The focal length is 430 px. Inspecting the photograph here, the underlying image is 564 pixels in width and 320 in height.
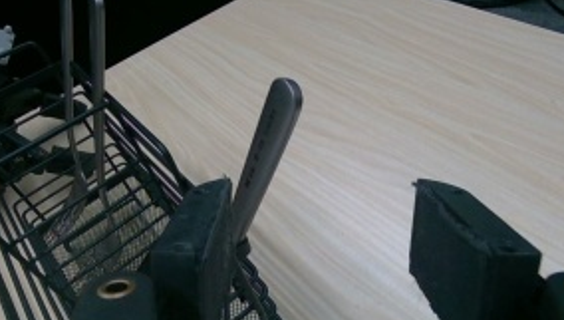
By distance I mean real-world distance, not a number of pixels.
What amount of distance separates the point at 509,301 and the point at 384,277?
21.2cm

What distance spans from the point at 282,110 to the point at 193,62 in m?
0.404

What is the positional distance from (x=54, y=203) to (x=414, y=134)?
0.311 metres

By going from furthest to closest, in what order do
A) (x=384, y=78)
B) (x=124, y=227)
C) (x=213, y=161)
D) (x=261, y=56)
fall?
(x=261, y=56), (x=384, y=78), (x=213, y=161), (x=124, y=227)

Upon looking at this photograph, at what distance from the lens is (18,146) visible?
0.342m

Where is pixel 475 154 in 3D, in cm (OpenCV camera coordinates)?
(14.9, -0.4, 33.1)

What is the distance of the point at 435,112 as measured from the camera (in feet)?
1.222

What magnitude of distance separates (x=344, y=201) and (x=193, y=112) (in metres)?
0.191

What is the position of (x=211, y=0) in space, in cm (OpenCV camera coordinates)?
(-21.3, -48.0, 133.2)

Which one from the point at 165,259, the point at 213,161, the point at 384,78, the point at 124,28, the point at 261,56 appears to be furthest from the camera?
the point at 124,28

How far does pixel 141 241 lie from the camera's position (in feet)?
1.058

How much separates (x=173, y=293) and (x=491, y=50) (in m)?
0.433

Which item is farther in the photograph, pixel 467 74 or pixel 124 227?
pixel 467 74

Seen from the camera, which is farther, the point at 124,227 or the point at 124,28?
the point at 124,28

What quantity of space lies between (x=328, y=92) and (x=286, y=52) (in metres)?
0.090

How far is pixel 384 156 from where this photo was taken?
34.7 centimetres

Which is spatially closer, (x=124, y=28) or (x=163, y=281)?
(x=163, y=281)

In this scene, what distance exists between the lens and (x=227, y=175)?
361 mm

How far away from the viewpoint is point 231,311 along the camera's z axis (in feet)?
0.887

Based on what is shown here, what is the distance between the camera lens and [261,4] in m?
0.571

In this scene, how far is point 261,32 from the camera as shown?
51.9 cm

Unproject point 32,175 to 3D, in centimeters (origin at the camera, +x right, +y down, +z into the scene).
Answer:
(-22.7, 1.5, 39.3)

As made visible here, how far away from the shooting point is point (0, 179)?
14.15 inches
